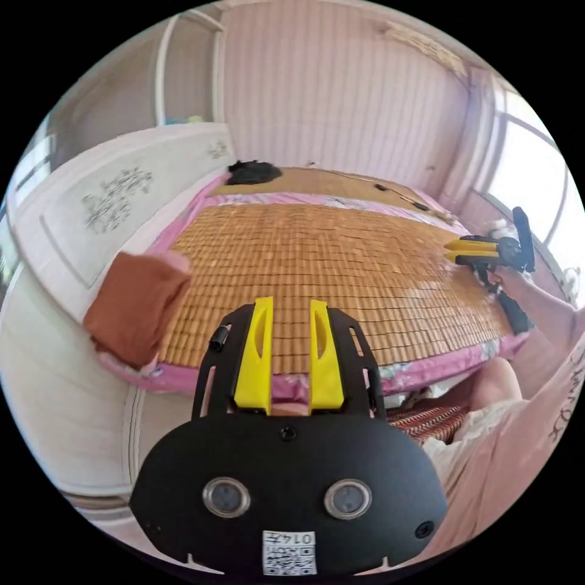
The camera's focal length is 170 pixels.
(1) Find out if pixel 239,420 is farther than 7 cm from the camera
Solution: No.
